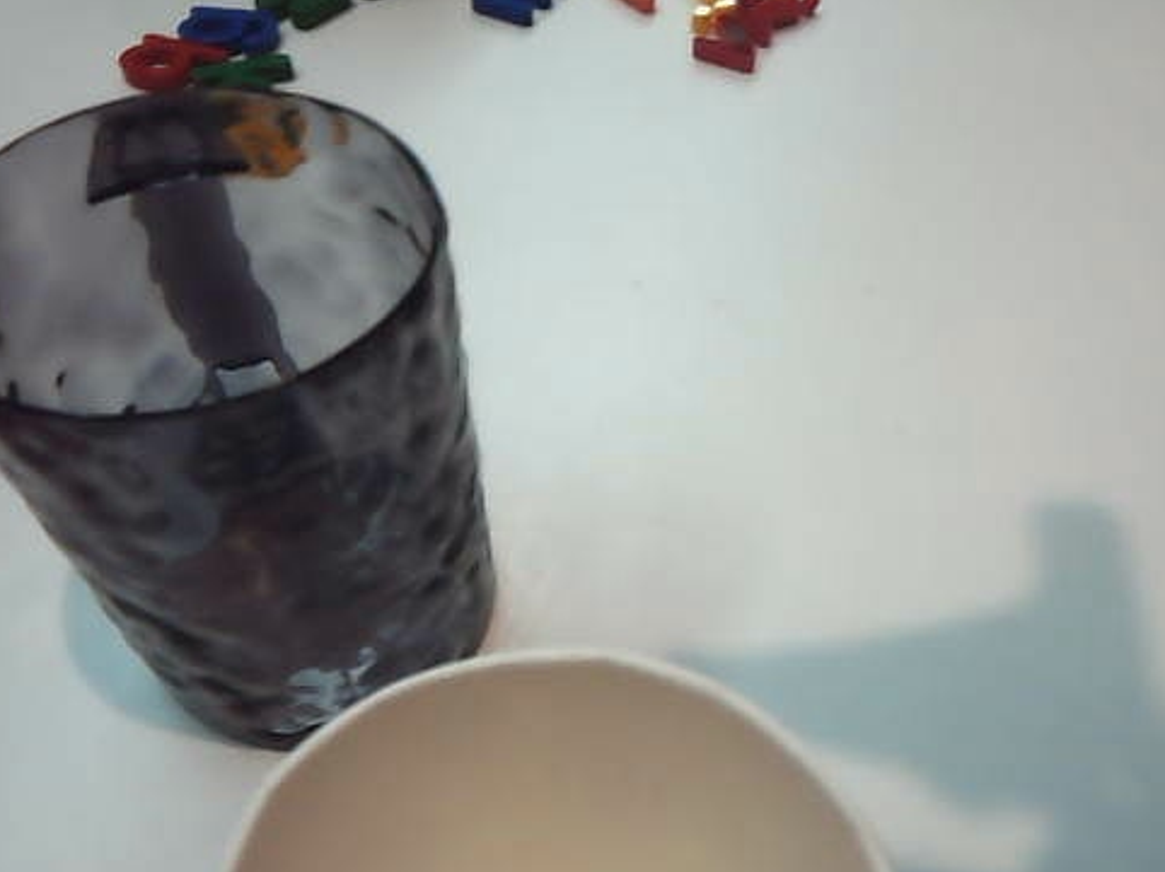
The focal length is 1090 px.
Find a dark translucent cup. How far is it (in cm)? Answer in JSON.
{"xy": [180, 303], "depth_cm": 21.1}
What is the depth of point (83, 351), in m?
0.200
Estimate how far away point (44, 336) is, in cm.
19.1
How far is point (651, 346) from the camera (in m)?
0.288
